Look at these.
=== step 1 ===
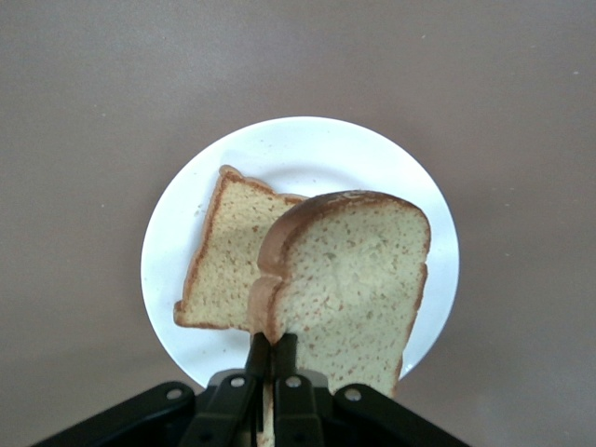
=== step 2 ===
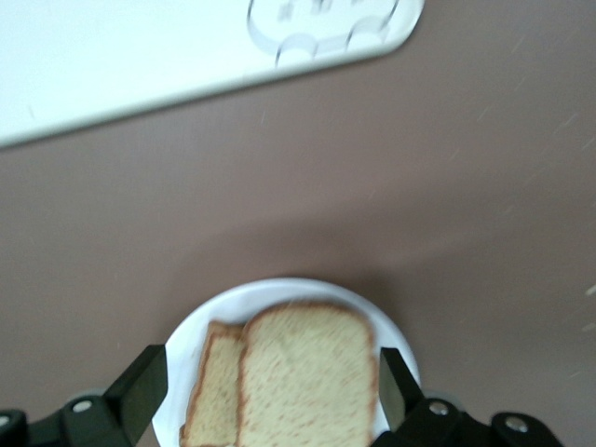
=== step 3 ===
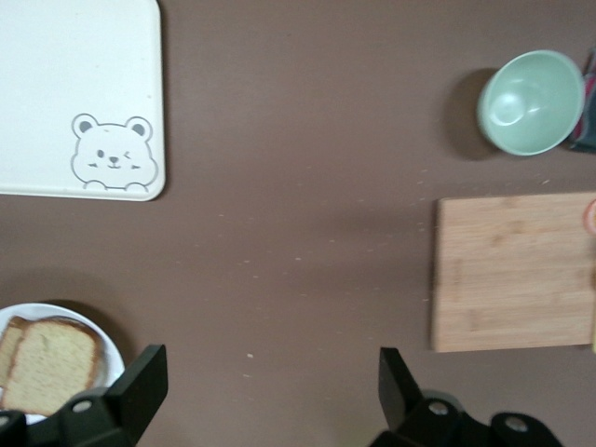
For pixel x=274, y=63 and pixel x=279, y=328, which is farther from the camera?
pixel x=279, y=328
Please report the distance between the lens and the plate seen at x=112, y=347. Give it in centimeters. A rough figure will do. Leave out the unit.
52
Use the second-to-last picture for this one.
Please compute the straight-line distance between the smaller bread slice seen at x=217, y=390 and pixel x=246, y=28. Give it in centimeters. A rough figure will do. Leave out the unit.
28
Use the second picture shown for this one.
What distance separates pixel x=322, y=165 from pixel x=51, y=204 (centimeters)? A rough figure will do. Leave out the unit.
23
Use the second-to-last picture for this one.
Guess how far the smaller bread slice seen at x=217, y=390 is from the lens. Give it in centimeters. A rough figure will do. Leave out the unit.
29
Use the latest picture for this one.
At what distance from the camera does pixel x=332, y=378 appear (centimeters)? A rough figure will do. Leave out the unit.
57
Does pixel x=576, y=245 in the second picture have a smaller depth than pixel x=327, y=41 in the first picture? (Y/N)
N
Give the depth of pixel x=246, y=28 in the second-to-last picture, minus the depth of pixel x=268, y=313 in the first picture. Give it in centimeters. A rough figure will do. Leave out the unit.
13
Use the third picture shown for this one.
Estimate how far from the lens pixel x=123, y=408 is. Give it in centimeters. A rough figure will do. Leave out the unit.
11
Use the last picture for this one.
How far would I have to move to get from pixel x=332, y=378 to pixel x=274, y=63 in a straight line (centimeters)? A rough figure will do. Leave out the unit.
47
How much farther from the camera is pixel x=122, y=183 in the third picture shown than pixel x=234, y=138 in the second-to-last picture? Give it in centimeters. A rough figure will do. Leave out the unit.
20
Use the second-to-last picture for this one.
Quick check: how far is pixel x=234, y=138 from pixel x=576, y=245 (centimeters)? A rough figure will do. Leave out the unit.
31
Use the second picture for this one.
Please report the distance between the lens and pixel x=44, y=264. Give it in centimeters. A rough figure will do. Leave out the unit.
30
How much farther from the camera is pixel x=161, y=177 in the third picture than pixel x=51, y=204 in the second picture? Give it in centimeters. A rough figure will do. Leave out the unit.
20
